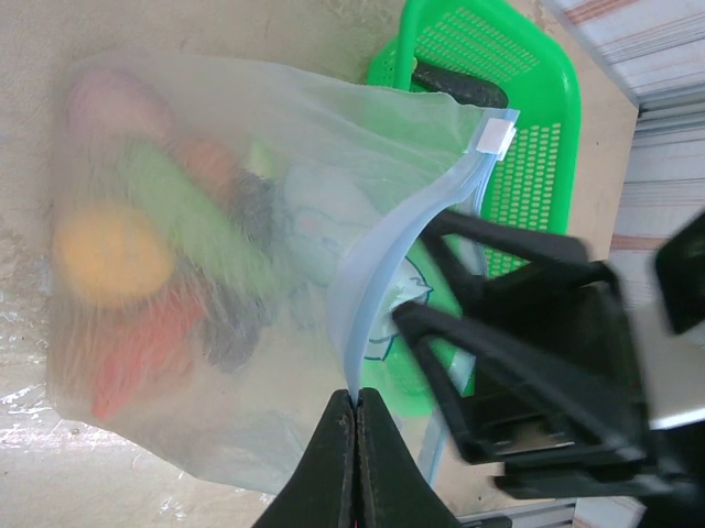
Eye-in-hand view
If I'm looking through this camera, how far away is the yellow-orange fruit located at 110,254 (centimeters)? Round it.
approximately 30 centimeters
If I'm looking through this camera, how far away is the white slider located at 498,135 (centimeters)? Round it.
approximately 17 centimeters
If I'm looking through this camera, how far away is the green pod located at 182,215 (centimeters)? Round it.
approximately 32 centimeters
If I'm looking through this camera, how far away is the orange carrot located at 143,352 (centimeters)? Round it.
approximately 32 centimeters
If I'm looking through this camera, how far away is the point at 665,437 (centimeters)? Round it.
approximately 16 centimeters
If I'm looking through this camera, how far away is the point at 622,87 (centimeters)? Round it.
approximately 75 centimeters
